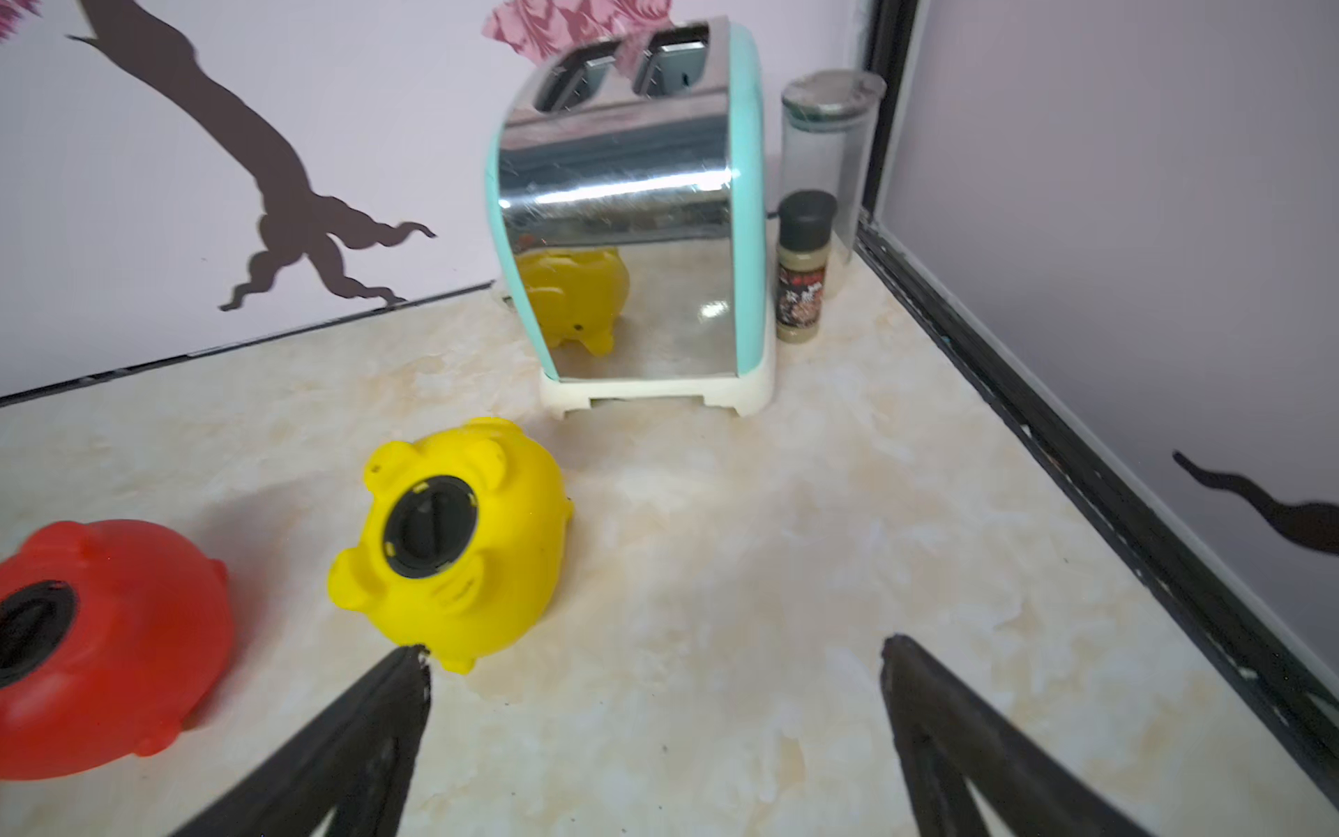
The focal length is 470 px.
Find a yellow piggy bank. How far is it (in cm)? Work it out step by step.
Pixel: (448, 573)
Edge pixels: (371, 510), (558, 572)
Size in the image = √((558 - 371)² + (572 - 510)²) = 197 px
Actual size ≈ 9.9 cm
Distance = focal length × actual size / size in the image = 470 × 9.9 / 197 = 23.6 cm
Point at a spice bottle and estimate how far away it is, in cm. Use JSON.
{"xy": [806, 210], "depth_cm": 33.8}
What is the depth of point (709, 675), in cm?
25.7
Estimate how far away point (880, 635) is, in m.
0.26
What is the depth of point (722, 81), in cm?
27.0
